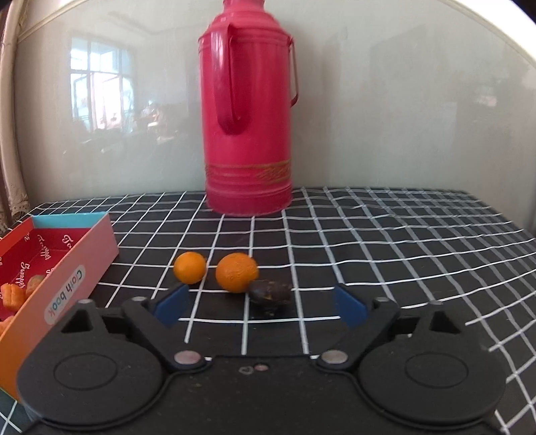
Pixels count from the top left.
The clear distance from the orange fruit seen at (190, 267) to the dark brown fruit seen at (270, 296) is 5.6 centimeters.
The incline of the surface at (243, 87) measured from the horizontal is 89 deg.
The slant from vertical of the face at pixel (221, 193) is 7 deg.
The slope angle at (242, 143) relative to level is 87 deg.
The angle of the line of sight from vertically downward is 64 deg.
